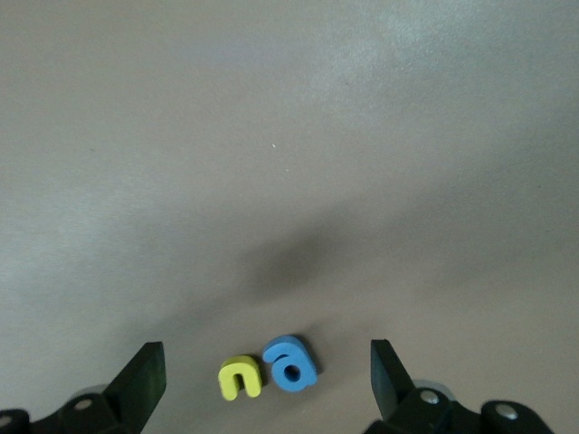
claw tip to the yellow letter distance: 0.053 m.
